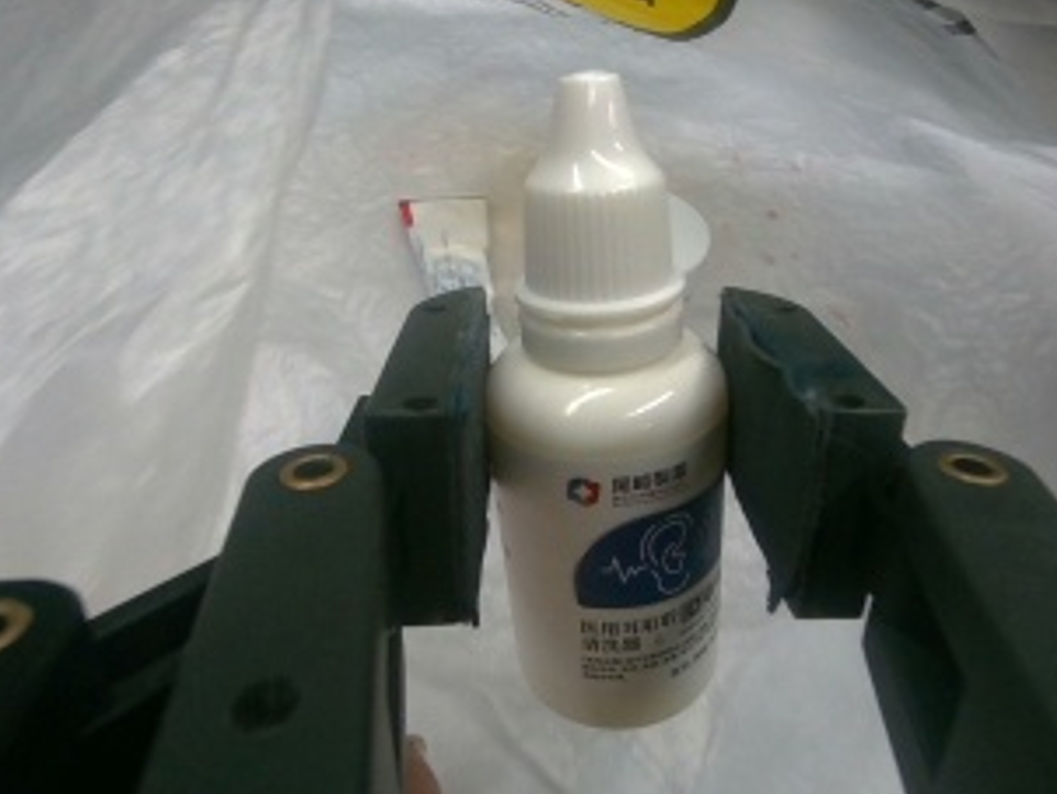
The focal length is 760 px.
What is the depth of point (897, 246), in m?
0.298
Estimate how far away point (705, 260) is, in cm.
28.1
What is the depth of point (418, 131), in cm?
31.6
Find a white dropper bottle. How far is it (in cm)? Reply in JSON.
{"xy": [610, 470], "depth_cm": 9.5}
